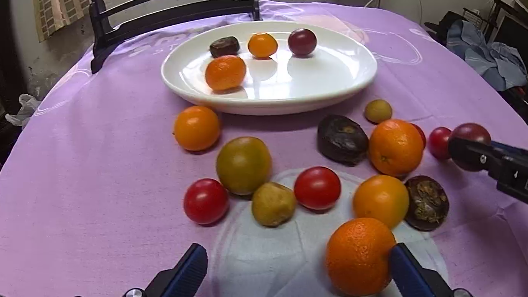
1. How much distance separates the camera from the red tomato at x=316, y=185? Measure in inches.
Somewhere near 6 inches.
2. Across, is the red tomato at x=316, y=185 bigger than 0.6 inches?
Yep.
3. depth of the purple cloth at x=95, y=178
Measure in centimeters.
The purple cloth at x=95, y=178 sits about 16 centimeters away.
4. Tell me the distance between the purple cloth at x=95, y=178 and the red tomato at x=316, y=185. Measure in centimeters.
~20 centimeters
